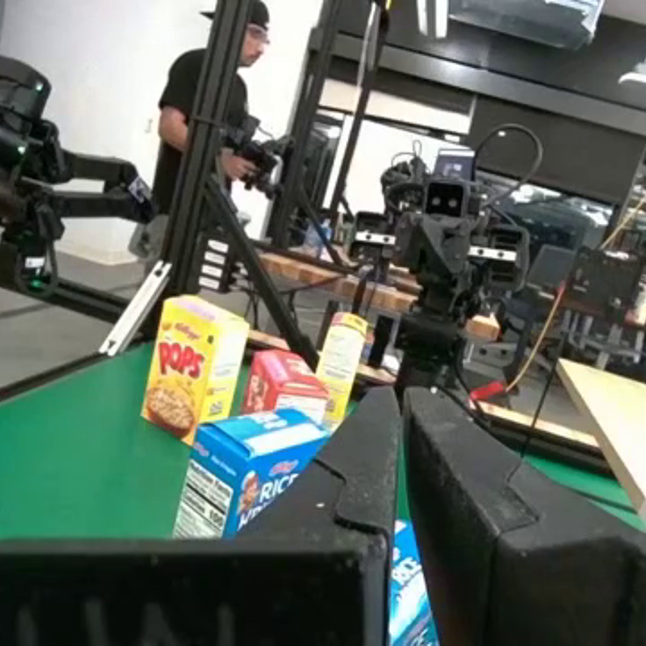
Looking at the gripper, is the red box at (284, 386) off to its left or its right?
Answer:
left
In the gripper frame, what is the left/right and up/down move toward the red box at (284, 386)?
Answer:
left by 5.8 cm, down by 12.8 cm
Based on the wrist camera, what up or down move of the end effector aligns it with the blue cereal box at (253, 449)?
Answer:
down by 11.2 cm
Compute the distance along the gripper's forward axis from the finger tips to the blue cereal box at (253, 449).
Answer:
about 16.5 cm
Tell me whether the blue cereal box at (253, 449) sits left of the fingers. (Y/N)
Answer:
Y
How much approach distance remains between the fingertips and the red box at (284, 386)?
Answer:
about 26.8 cm
